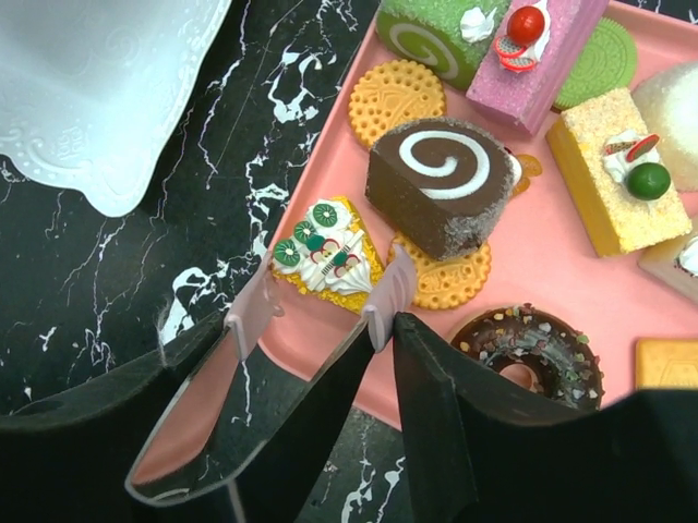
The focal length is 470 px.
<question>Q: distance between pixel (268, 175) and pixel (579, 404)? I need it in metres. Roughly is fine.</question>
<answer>0.18 m</answer>
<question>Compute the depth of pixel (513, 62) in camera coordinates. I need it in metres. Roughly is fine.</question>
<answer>0.19 m</answer>
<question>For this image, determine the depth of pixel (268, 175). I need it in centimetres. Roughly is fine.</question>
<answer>26 cm</answer>
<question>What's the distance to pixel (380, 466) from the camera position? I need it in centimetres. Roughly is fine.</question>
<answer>24 cm</answer>
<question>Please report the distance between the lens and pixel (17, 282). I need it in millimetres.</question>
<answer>280 mm</answer>
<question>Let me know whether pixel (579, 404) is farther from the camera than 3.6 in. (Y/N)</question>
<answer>Y</answer>
